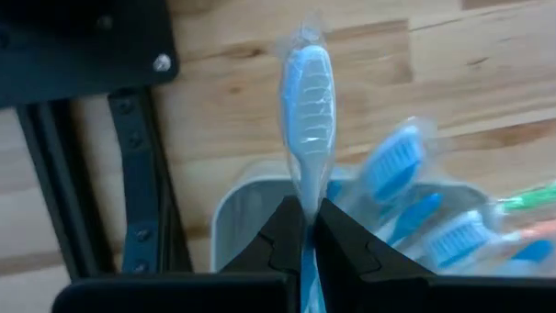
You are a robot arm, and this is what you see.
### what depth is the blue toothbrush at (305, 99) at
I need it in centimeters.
Approx. 9.6 cm.

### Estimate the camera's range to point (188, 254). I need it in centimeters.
Approx. 22.7 cm.

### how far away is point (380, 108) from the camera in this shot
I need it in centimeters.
Approx. 21.7 cm.

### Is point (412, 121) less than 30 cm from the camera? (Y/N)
Y.

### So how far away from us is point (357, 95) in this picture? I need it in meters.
Approx. 0.214 m.

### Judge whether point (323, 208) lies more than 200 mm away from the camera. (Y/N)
N.

